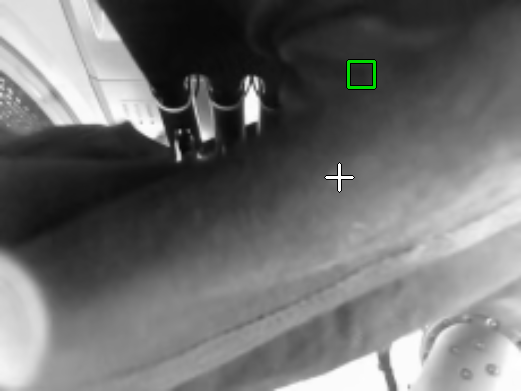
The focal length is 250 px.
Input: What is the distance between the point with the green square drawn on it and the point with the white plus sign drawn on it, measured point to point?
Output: approx. 0.025 m
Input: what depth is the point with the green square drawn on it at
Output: approx. 0.061 m
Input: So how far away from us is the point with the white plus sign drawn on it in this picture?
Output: approx. 0.061 m
